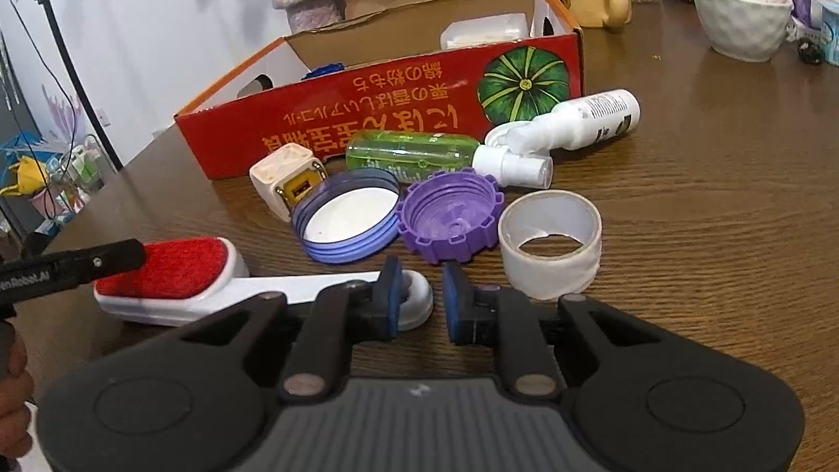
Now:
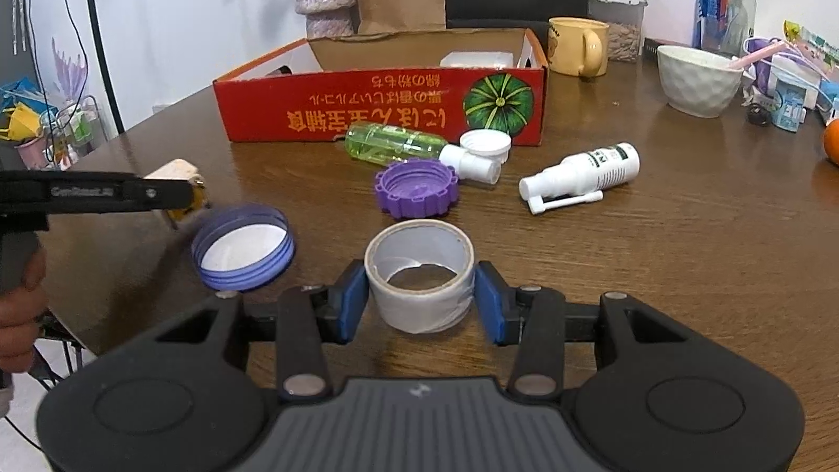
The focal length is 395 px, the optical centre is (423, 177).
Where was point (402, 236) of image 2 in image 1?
hidden
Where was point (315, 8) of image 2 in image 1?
[293, 0]
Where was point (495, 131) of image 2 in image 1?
[526, 122]
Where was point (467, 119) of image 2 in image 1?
[485, 113]
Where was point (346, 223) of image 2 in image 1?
hidden
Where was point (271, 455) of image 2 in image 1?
on the gripper
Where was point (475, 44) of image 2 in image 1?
[478, 8]
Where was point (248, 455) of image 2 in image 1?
on the gripper
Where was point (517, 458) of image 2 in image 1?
on the gripper
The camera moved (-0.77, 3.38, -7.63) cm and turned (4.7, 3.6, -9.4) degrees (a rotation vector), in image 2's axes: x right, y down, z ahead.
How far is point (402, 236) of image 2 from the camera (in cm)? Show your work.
Same point in image 1: hidden, so can't triangulate
Estimated depth ~ 15.6 cm
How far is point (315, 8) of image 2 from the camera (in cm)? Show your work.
Same point in image 1: (293, 0)
Lens distortion: too large to triangulate
Estimated depth ~ 73.1 cm
